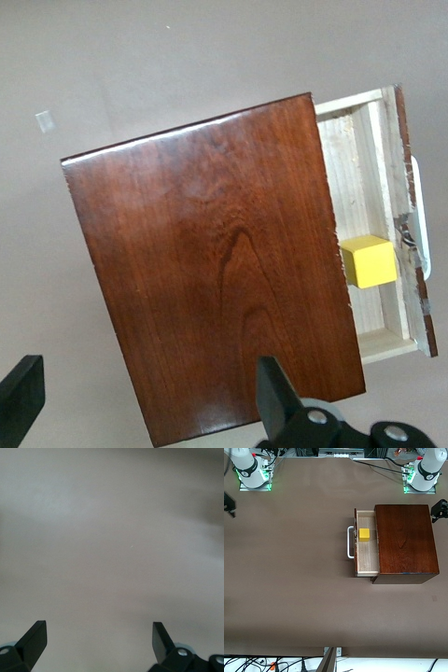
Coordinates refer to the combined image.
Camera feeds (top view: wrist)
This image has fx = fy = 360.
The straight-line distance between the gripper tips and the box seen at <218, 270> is 23 cm.
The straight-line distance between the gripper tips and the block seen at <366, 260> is 36 cm.
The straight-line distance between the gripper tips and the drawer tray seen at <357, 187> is 40 cm.
